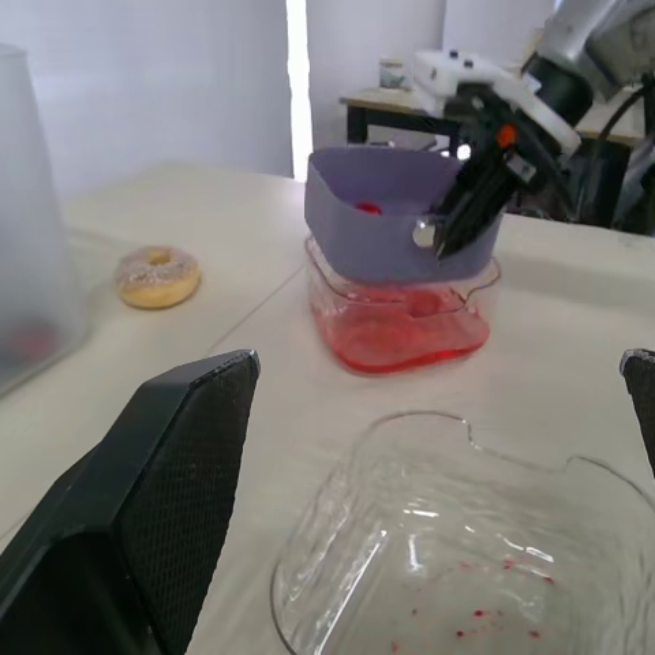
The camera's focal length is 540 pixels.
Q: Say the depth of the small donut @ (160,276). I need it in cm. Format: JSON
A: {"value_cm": 50.1}
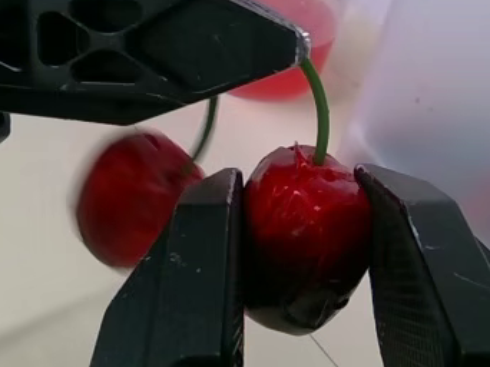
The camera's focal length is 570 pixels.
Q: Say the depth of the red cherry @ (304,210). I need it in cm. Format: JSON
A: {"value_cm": 8.3}
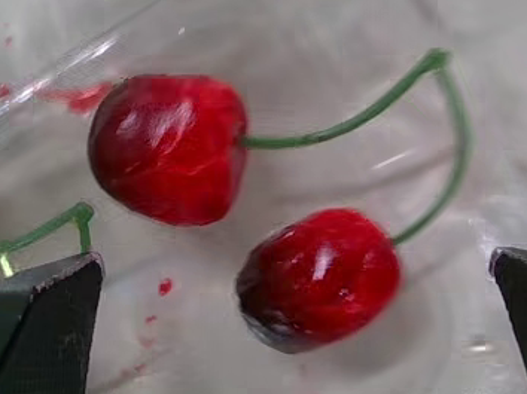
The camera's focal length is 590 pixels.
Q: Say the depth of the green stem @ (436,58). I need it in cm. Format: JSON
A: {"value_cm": 12.3}
